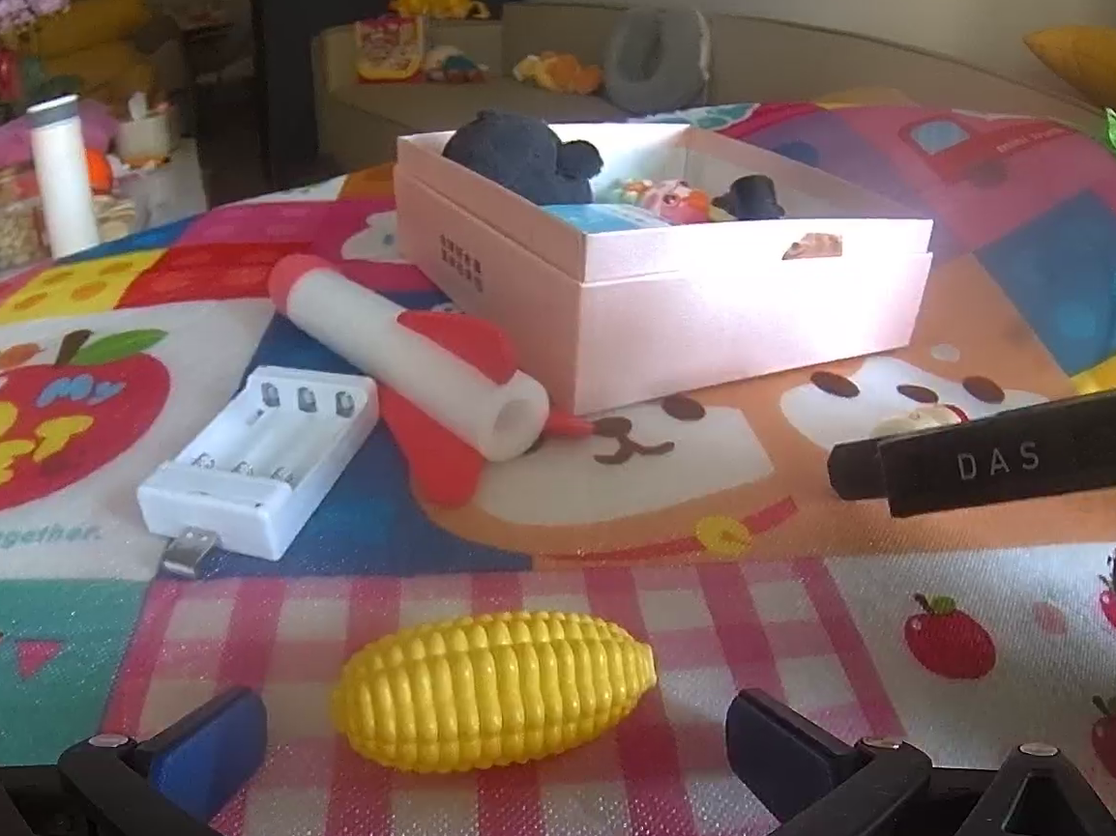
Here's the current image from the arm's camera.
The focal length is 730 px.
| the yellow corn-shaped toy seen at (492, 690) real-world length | 6.6 centimetres |
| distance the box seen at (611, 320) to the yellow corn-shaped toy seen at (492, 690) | 14.4 centimetres |
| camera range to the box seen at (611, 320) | 22.9 centimetres |
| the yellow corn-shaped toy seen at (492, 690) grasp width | 2.9 centimetres |
